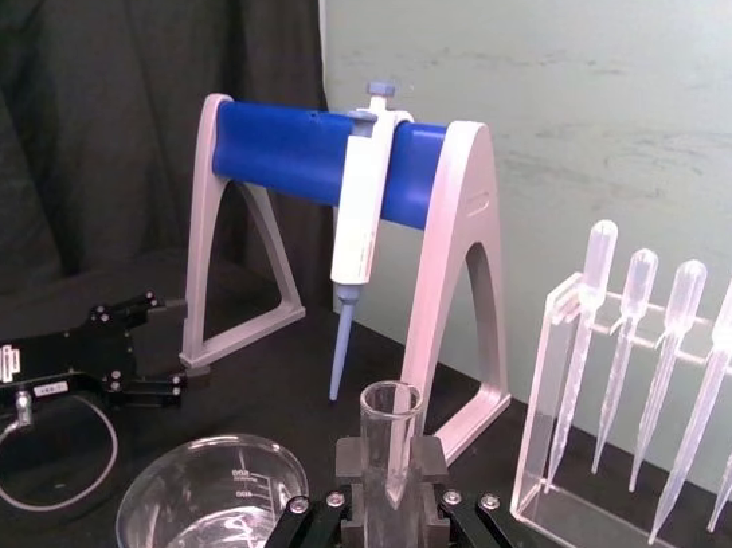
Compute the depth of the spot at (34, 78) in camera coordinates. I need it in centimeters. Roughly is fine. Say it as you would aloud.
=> Sixty-nine centimetres
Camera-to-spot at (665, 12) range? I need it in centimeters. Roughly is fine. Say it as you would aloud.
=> Fifty-eight centimetres
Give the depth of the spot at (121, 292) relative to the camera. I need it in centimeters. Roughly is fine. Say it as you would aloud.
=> Seventy-four centimetres
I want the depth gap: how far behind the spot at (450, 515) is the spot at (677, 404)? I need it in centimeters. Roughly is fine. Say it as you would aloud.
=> Sixty centimetres
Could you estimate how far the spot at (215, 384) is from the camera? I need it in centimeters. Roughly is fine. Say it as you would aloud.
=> Fifty-five centimetres
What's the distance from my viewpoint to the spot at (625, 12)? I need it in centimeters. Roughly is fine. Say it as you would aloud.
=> Sixty-one centimetres
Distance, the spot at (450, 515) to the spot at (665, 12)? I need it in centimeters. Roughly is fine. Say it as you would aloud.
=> Sixty-four centimetres
